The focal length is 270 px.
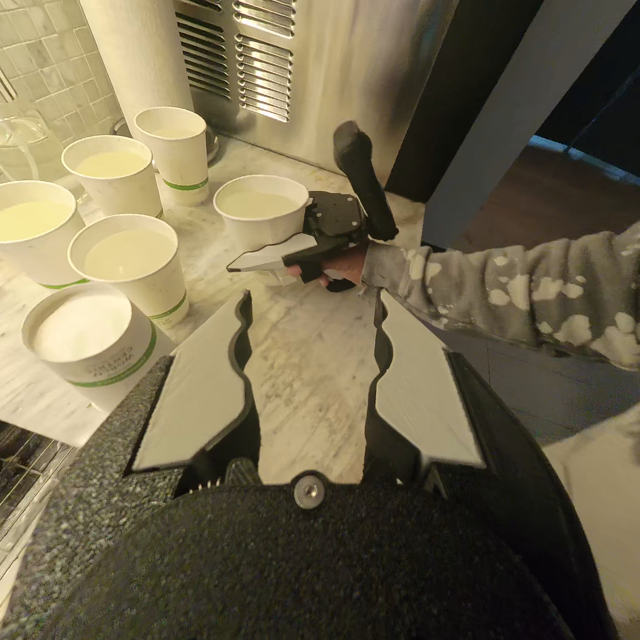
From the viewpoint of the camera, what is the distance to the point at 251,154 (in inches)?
21.98

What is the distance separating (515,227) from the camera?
2.177 metres

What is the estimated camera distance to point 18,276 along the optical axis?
13.11 inches

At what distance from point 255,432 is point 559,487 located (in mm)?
70

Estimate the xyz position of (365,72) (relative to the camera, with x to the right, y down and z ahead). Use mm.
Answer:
(72, -389, 423)

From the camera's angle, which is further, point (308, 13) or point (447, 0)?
point (308, 13)

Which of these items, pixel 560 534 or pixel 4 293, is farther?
pixel 4 293

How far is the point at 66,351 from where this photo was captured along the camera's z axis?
0.573 feet

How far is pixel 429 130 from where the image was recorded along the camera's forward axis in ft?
1.505

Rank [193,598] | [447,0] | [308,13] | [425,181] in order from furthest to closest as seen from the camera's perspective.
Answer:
[425,181]
[308,13]
[447,0]
[193,598]

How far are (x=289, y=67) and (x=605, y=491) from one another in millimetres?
631

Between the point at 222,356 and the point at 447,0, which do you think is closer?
the point at 222,356

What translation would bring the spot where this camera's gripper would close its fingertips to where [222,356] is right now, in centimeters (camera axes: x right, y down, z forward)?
(-3.3, 2.7, -6.2)

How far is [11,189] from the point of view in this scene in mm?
268

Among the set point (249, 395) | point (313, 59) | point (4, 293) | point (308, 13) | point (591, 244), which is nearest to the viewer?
point (249, 395)

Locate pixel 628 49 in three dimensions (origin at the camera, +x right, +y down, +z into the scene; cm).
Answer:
(284.5, -249.5, 247.3)

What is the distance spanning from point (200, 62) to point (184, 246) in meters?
0.355

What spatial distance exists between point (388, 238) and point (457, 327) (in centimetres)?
13.2

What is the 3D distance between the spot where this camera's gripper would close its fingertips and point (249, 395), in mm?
87

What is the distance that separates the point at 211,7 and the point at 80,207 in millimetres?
369

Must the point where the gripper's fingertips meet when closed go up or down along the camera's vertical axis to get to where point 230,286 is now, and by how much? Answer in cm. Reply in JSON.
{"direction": "up", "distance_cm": 3.4}

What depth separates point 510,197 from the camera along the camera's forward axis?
2.421m

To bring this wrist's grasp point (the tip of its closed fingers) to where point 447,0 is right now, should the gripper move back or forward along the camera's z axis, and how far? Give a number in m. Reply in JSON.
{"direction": "forward", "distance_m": 0.191}

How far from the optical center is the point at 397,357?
91 millimetres

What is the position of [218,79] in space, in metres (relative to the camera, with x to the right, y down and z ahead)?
(-0.185, -0.438, 0.488)

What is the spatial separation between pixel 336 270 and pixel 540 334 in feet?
0.727

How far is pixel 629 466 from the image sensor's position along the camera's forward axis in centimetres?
14.8
